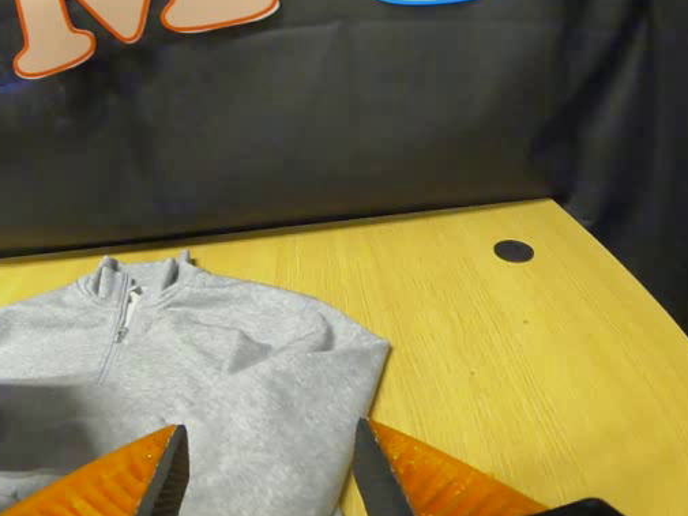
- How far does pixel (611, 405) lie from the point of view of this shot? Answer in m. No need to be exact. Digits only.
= 0.32
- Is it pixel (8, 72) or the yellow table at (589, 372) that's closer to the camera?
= yellow table at (589, 372)
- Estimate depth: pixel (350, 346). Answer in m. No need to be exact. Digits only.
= 0.40
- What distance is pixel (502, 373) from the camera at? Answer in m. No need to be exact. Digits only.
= 0.37
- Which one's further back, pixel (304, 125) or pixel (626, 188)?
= pixel (626, 188)
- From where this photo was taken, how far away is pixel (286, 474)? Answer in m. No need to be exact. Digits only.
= 0.26
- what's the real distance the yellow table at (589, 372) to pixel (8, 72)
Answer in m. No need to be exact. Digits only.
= 0.82
